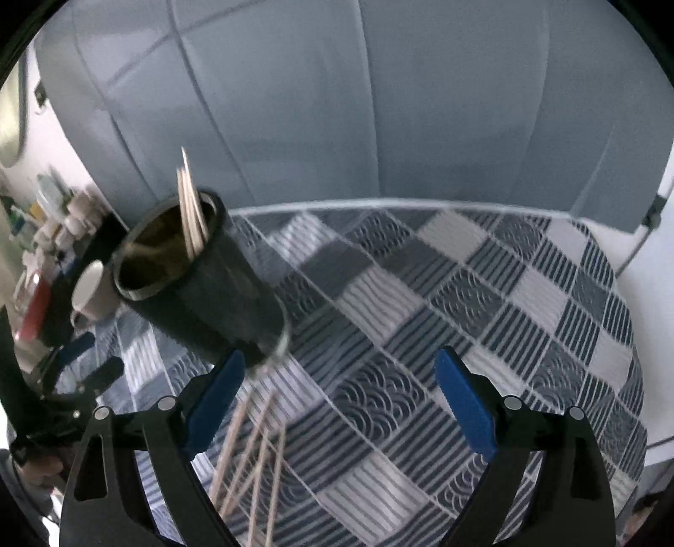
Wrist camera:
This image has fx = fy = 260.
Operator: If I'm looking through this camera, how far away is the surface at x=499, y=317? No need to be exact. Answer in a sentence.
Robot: The estimated depth of the surface at x=499, y=317 from the camera is 25 cm.
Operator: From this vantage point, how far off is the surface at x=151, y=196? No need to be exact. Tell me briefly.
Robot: The surface at x=151, y=196 sits 39 cm from the camera.
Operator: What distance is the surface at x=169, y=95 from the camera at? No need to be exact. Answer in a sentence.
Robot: Measured from the camera, the surface at x=169, y=95 is 22 cm away.
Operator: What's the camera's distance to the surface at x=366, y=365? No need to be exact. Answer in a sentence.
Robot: The distance between the camera and the surface at x=366, y=365 comes out to 24 cm.
